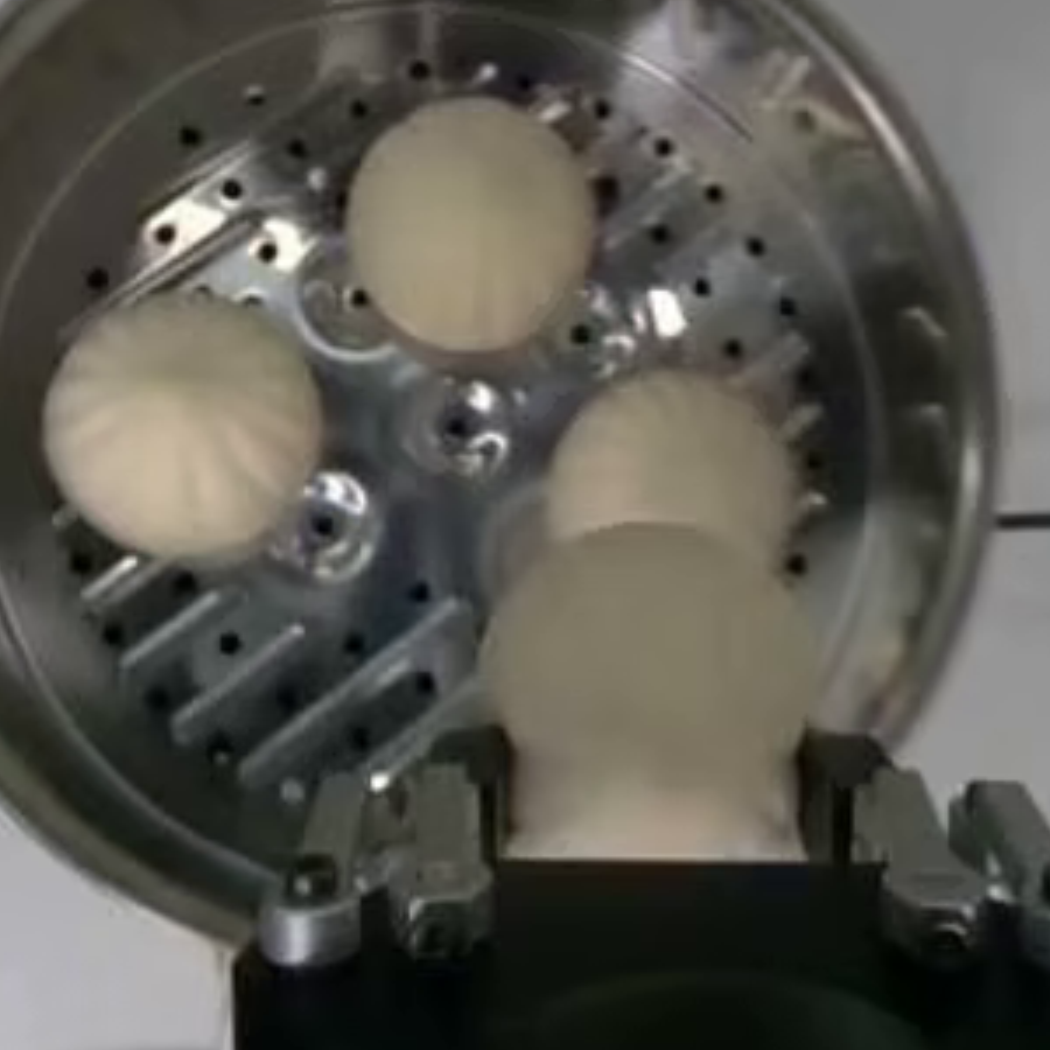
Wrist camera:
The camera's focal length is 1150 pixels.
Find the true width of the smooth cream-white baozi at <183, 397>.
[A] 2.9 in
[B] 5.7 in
A
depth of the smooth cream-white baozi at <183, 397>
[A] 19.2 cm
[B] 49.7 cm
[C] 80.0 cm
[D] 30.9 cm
D
